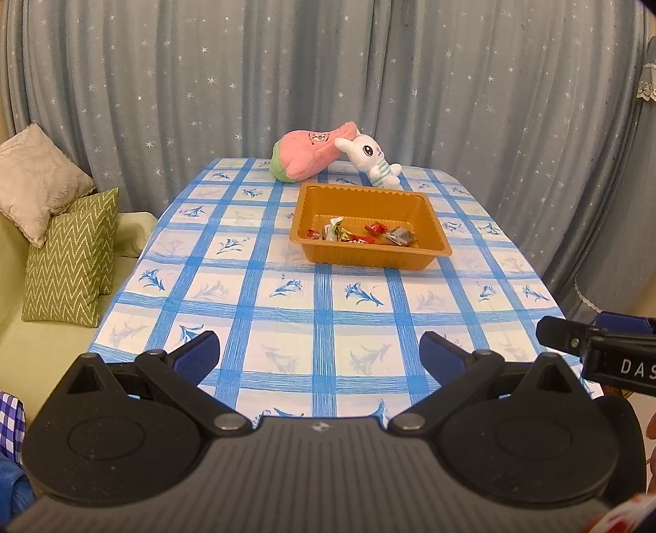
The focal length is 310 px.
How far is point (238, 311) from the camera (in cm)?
43.8
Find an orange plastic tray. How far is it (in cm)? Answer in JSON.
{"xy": [361, 206], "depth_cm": 64.7}
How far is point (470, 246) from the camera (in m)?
0.61
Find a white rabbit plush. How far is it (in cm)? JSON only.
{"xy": [363, 150], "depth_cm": 71.4}
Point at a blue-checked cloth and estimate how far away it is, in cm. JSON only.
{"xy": [315, 339], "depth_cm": 40.7}
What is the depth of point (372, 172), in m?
0.74
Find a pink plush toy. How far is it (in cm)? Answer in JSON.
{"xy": [301, 154], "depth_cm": 72.4}
